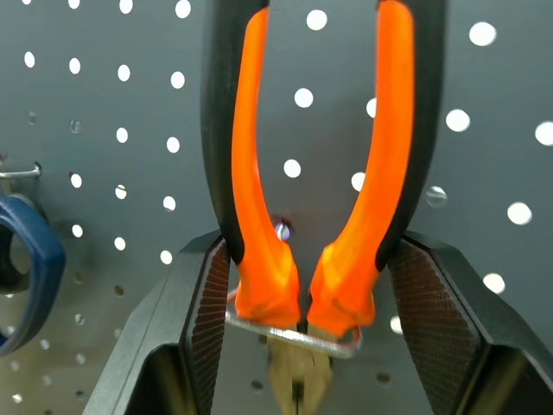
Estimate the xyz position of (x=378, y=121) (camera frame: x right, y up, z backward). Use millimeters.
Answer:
(21, 17, -68)

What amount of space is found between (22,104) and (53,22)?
39mm

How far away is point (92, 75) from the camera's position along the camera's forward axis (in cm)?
14.4

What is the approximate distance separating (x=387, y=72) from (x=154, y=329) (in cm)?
6.4

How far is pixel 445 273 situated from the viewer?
0.069m

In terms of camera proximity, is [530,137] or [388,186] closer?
[388,186]

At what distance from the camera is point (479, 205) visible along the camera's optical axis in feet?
0.362

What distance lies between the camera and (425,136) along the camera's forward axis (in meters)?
0.065

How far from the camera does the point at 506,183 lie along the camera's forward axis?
10.7cm

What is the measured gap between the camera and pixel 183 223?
14.3cm

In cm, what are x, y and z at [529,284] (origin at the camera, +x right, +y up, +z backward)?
(8.6, -2.6, -11.2)

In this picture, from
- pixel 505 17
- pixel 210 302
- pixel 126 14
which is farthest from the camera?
pixel 126 14

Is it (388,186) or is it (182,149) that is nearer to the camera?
(388,186)

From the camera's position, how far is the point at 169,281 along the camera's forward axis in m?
0.071

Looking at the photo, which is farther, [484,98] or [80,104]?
[80,104]

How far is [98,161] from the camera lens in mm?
149

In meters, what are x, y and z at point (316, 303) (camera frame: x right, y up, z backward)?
(0.013, -0.027, -0.096)

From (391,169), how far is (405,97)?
0.56 inches

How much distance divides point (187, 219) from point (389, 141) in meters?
0.097

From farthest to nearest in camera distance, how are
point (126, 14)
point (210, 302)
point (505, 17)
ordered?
point (126, 14) → point (505, 17) → point (210, 302)

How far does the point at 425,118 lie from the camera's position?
0.063 metres

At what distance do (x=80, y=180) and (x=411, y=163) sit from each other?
0.142 m

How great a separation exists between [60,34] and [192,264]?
13.2cm
